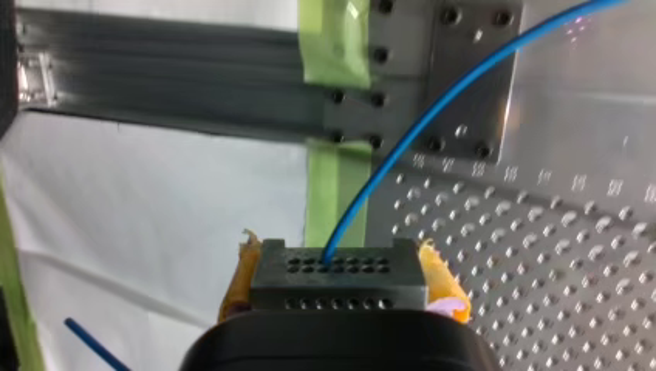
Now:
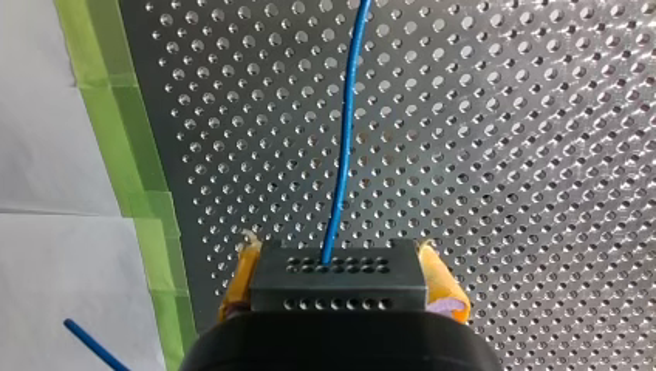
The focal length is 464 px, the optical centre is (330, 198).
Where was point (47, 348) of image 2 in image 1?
out of view
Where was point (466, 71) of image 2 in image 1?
out of view
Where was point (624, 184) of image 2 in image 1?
out of view
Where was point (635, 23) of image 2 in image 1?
out of view
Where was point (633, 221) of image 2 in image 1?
out of view
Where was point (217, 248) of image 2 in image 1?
out of view
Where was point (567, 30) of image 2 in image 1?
out of view
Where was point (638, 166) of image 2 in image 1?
out of view
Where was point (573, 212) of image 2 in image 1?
out of view
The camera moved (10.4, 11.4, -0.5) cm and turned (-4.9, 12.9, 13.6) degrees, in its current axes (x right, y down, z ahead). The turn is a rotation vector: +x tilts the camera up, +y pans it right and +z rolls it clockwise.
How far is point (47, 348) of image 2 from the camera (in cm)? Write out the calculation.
In image 1: out of view, so can't triangulate
Estimated depth ≈ 53.3 cm
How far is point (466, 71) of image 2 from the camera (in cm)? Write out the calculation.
In image 1: out of view, so can't triangulate
Estimated depth ≈ 34.7 cm
